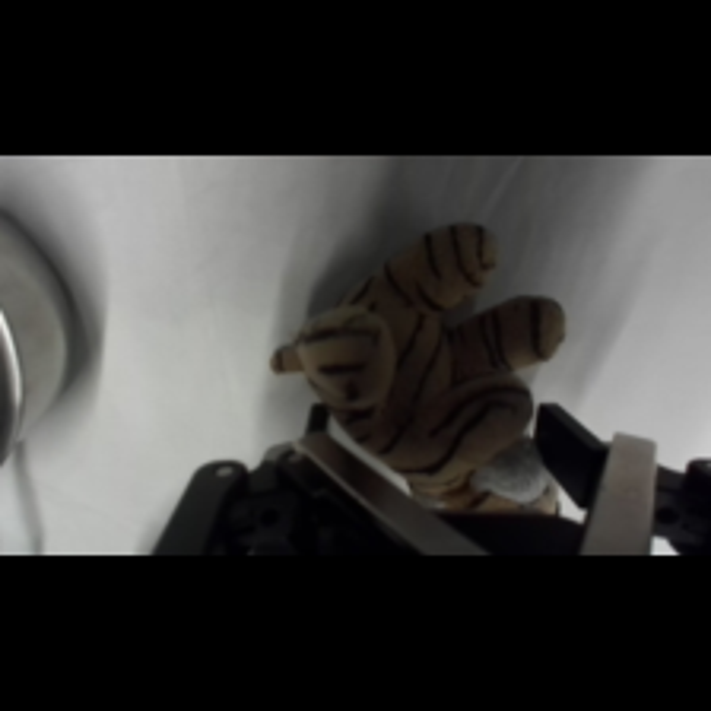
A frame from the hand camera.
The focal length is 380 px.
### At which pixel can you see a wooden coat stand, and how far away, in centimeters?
No wooden coat stand in view, so I can't say.

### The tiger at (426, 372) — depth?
13.7 centimetres or so.

